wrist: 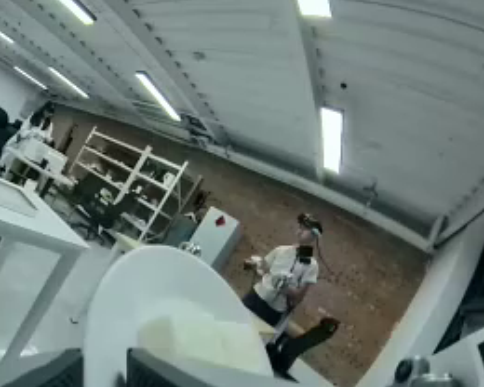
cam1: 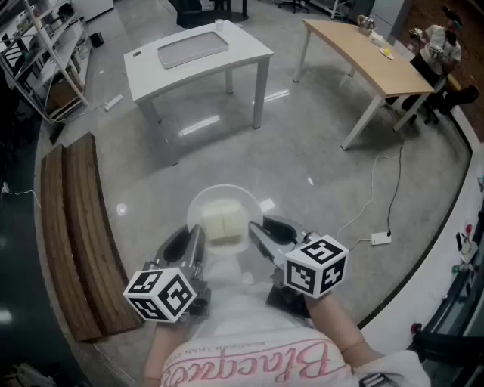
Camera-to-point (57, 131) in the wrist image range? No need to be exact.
4.9 m

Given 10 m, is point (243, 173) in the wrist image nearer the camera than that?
Yes

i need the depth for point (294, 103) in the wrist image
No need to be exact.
3.2 m

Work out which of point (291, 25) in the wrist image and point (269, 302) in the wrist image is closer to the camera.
Point (291, 25) in the wrist image

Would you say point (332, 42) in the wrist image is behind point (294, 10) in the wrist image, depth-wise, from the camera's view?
Yes

